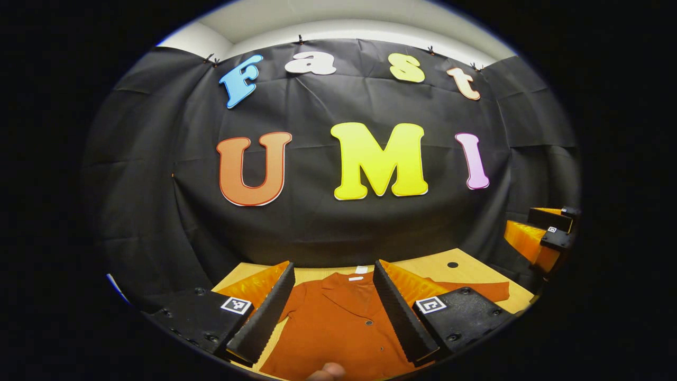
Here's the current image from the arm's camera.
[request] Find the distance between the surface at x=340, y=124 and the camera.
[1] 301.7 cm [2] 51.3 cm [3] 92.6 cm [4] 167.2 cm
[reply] 2
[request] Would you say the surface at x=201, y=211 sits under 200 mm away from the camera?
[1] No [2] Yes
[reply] 1
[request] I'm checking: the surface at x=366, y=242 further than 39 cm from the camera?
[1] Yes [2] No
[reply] 1
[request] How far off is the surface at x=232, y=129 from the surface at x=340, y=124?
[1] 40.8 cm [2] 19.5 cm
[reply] 1
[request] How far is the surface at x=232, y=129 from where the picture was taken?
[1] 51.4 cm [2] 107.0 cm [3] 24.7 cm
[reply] 1
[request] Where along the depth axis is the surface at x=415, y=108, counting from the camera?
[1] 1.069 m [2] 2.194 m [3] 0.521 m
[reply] 3
